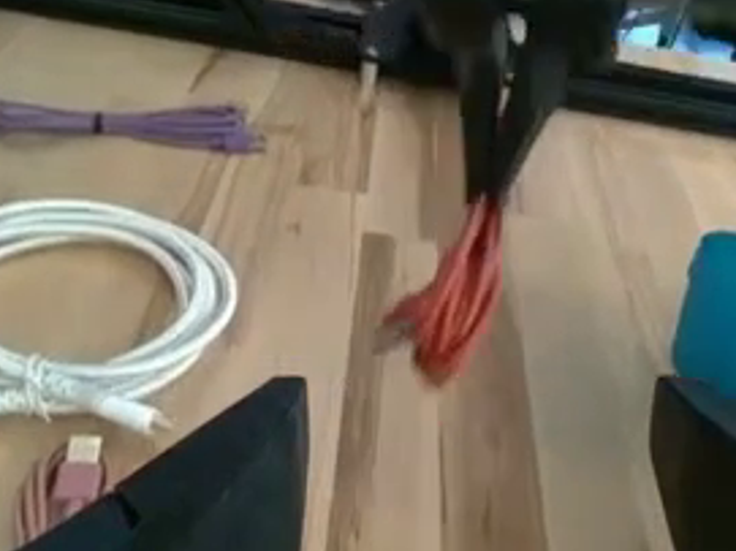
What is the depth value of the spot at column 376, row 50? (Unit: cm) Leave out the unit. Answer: 66.0
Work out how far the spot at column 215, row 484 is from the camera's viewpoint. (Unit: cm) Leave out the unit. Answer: 7.7
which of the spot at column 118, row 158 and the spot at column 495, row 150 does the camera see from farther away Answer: spot at column 118, row 158
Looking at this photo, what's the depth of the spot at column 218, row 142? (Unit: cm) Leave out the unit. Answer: 55.0
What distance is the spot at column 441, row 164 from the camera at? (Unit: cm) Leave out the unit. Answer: 57.9
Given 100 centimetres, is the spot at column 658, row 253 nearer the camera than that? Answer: yes
